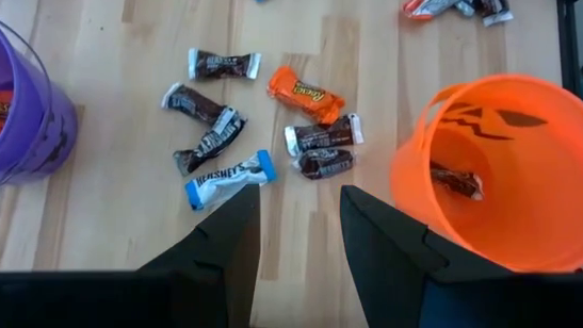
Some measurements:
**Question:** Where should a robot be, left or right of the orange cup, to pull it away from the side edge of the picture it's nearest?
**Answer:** left

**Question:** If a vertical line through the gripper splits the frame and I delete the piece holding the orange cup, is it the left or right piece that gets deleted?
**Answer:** right

